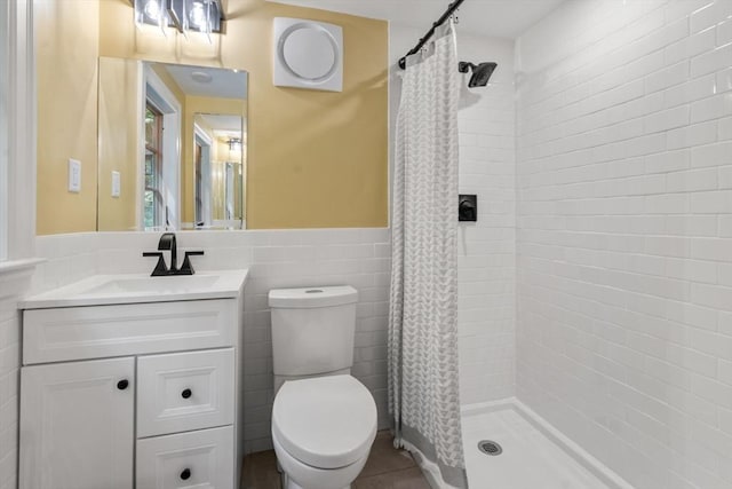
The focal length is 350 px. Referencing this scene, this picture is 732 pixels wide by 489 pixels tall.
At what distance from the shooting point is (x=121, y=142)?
165 cm

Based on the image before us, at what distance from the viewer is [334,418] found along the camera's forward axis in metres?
1.24

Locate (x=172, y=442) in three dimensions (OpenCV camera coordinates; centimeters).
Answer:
(-67, 69, 120)

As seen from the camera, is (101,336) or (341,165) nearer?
(101,336)

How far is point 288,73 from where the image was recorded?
179cm

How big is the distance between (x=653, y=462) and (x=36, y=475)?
86.6 inches

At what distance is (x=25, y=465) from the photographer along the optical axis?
42.0 inches

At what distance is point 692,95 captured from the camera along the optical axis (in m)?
1.25

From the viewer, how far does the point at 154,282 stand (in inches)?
61.0

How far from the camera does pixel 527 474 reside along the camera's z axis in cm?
162

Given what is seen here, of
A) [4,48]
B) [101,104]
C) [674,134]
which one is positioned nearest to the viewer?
[4,48]

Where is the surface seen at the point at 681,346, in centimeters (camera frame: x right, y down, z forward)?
(118, 38, 130)

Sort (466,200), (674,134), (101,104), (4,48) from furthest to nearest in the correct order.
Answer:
(466,200) → (101,104) → (674,134) → (4,48)

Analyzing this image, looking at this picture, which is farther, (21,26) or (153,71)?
(153,71)

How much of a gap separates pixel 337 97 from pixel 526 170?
3.87 feet

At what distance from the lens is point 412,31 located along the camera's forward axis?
1.97 m

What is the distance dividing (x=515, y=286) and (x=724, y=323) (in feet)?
3.41

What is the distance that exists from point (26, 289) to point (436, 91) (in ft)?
5.42

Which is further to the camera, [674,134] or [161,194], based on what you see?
[161,194]

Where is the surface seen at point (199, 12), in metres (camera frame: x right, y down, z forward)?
(-0.80, -1.12, 1.67)

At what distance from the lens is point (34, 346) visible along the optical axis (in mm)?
1085

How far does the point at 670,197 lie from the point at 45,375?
7.43 feet

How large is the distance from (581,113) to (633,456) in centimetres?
155
